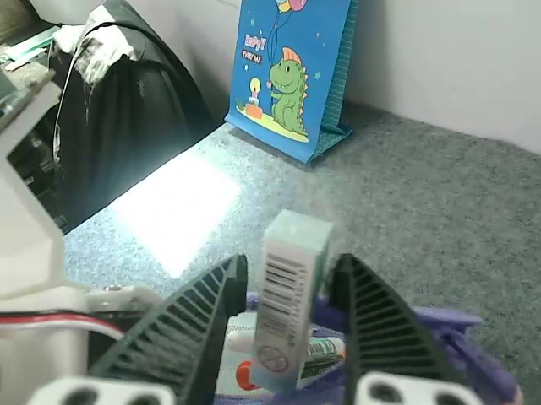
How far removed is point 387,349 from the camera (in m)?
0.089

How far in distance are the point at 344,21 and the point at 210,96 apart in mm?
562

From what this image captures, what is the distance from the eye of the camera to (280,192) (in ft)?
1.529

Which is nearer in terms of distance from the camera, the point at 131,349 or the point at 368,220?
the point at 131,349

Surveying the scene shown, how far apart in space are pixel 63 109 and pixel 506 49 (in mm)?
776

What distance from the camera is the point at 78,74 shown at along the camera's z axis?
0.706 m

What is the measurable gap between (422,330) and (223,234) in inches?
14.24

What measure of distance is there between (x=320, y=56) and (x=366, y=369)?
1.378 feet

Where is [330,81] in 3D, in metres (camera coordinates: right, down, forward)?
(0.059, -0.141, 0.443)

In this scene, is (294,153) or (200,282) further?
(294,153)

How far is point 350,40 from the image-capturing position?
0.431 meters

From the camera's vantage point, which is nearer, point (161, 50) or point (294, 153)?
point (294, 153)

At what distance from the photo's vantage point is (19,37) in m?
1.570

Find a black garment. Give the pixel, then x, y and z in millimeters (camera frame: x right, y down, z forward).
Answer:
[118,101], at (-289, -183, 690)

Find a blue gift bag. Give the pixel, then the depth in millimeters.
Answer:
(292, 76), 485 millimeters

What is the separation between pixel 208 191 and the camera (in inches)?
19.91

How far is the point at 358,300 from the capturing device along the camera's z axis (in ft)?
0.342

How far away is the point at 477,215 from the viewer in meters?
0.370

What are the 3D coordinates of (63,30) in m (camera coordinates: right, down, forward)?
(-0.438, -0.352, 0.778)

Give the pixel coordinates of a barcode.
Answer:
(292, 312)
